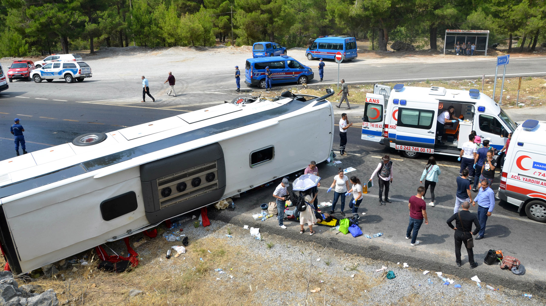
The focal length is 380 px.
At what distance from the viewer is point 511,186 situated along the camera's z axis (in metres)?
10.1

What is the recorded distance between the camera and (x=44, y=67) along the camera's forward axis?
30.9 metres

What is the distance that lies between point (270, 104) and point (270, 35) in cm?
3867

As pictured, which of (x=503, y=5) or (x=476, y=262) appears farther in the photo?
(x=503, y=5)

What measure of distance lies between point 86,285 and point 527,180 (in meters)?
10.8

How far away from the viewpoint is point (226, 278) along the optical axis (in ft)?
27.9

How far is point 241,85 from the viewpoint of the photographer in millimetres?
27781

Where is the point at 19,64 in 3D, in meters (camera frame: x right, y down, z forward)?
(-22.01, -7.67, 33.19)

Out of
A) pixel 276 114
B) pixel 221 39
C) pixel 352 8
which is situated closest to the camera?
pixel 276 114

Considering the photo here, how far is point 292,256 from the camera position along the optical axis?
9.12 meters

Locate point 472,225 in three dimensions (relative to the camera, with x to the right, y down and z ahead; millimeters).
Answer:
(5130, 1870, 9805)

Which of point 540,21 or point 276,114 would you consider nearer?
point 276,114

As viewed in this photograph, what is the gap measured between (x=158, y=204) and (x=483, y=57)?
3743cm

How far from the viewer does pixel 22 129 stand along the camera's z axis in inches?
599

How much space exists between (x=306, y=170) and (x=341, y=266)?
115 inches

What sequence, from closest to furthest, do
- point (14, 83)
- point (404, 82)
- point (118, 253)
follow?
point (118, 253)
point (404, 82)
point (14, 83)

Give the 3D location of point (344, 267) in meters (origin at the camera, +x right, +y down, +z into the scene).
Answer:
(1.62, 2.61, 8.69)

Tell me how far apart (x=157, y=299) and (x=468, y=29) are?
4147 centimetres

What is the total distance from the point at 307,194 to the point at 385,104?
653 centimetres

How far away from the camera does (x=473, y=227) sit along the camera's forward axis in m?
9.80

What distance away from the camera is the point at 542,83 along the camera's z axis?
2486 centimetres

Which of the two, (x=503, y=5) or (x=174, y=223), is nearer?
(x=174, y=223)

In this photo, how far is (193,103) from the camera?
23422mm
